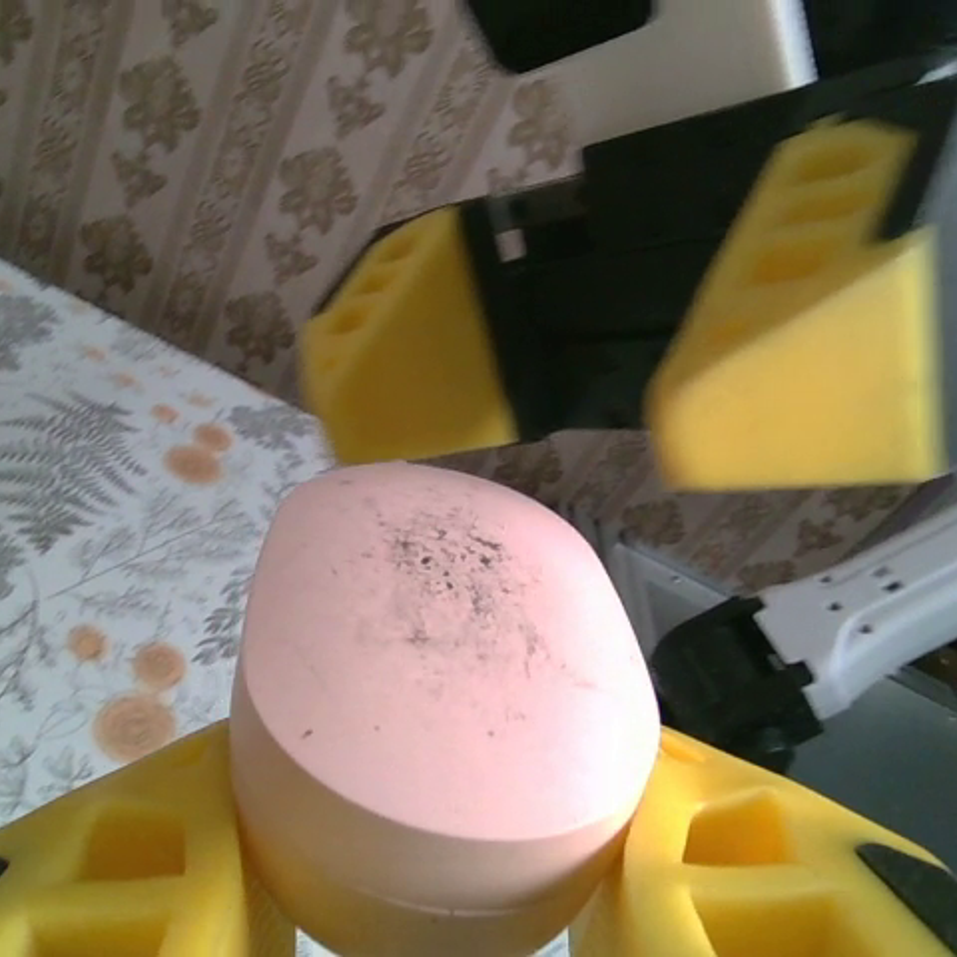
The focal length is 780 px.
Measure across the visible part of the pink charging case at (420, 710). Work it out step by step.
Real span ≈ 3.9 cm
Edge pixels: (232, 710), (656, 710)
Span in pixels = 656 - 232 = 424 px
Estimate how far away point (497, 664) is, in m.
0.07
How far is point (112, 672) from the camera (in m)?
0.40
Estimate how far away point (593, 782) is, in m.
0.06
